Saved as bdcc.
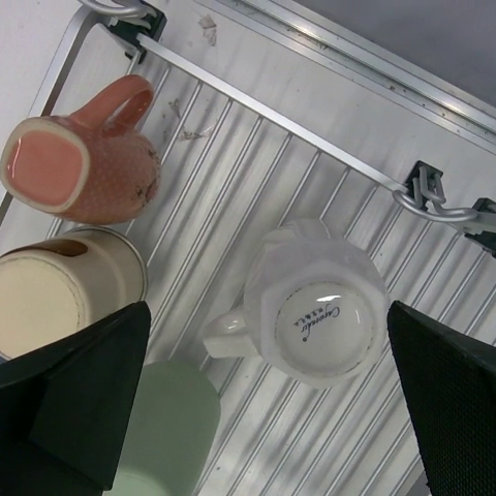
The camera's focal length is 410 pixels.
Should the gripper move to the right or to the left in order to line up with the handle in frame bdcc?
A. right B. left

B

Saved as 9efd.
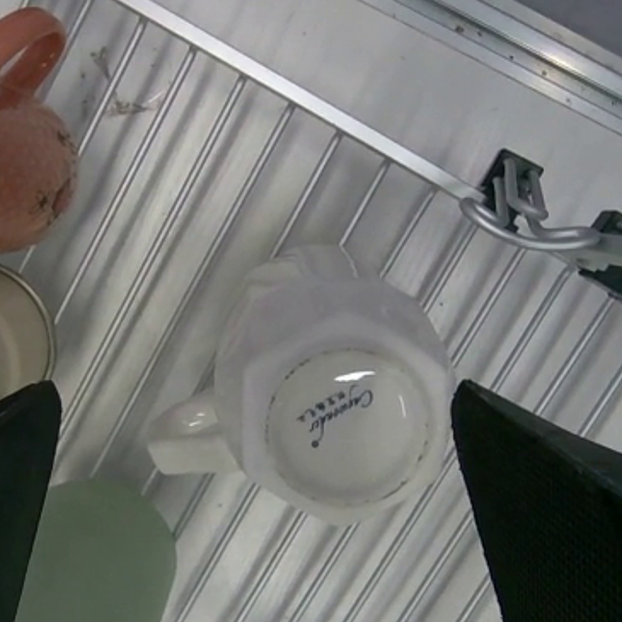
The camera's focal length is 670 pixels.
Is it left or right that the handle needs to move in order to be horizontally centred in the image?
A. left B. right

B

